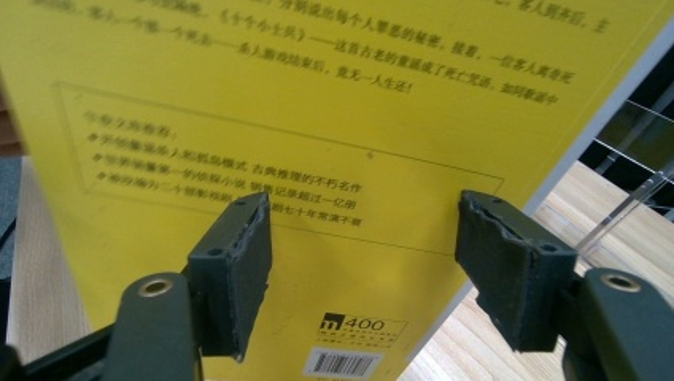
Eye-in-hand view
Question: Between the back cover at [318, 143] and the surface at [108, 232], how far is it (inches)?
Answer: approx. 3.4 in

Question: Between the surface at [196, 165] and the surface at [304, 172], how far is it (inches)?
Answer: approx. 1.3 in

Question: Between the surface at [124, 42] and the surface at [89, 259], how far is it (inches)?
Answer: approx. 3.5 in

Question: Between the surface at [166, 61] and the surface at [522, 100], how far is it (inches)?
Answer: approx. 3.9 in

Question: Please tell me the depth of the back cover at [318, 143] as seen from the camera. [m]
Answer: approx. 0.105 m

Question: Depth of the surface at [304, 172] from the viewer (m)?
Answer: approx. 0.111 m

